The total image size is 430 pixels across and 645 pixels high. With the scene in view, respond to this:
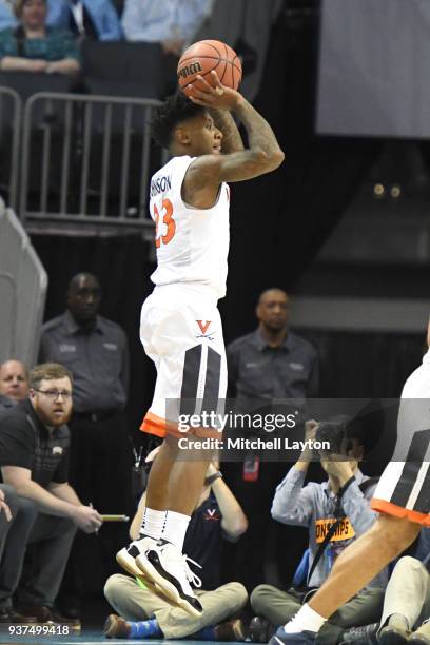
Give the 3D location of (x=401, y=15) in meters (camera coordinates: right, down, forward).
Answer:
(1.54, -2.54, 20.51)

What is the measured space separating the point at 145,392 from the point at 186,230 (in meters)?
8.67

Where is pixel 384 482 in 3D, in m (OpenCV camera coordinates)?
(0.73, 0.68, 10.63)

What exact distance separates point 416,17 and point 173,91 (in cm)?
211

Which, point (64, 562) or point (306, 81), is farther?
point (306, 81)

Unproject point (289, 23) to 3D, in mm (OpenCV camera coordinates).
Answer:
(643, -2585, 21451)

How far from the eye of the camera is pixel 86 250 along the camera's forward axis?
19.7 m

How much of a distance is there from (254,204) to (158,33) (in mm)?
1802

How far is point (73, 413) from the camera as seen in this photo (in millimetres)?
17929

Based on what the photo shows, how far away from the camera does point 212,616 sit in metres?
14.5

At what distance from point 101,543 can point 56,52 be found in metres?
4.58

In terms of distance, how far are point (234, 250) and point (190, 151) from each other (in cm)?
914

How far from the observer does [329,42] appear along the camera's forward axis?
67.8 ft

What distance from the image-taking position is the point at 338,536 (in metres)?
14.2

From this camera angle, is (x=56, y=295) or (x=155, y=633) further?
(x=56, y=295)

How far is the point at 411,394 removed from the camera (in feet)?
35.3

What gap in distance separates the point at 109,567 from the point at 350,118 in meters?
4.64

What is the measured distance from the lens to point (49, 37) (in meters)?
20.8

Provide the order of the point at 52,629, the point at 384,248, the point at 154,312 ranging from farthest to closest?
1. the point at 384,248
2. the point at 52,629
3. the point at 154,312

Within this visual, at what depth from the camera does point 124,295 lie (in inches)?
772

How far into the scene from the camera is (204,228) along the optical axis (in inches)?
448

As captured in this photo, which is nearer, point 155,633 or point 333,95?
point 155,633

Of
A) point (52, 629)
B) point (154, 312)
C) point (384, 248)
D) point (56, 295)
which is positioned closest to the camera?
point (154, 312)
